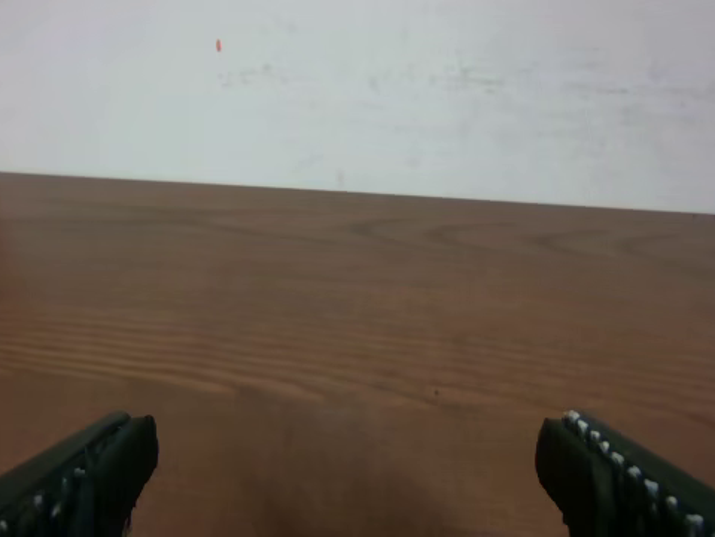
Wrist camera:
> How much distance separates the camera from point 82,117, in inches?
roughly 22.8 in
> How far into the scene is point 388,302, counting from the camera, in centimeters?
roughly 41.7 cm
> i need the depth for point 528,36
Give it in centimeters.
roughly 50.3 cm
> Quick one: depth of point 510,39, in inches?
roughly 19.9 in
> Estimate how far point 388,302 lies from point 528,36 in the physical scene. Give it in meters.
roughly 0.321 m
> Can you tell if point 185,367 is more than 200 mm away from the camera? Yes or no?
yes
